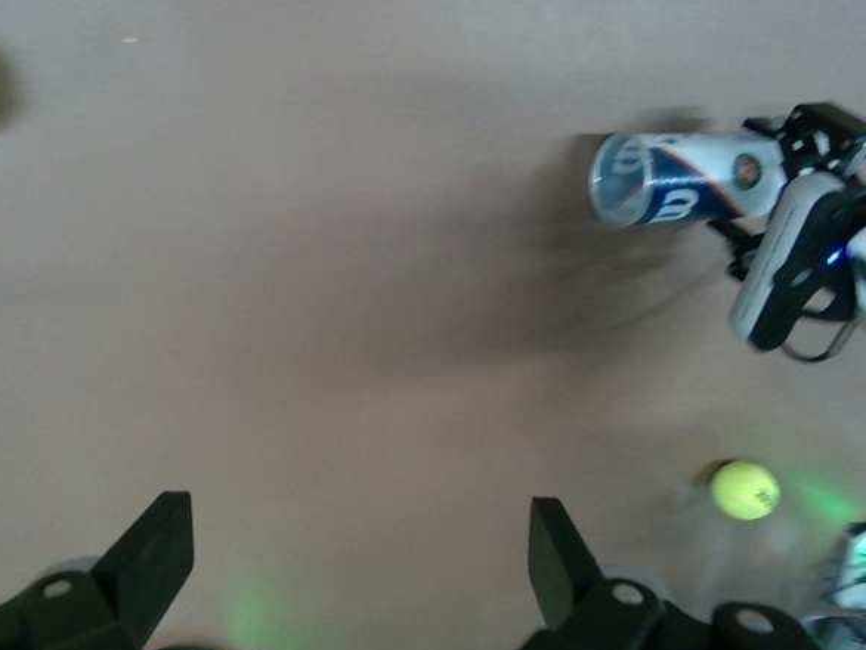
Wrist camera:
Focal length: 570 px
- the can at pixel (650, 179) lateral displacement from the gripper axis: 20 centimeters to the right
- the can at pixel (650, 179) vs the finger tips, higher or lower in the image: higher
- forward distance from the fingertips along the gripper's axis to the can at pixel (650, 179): 27 centimeters
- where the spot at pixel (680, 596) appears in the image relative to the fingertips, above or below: below
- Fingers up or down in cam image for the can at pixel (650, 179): up
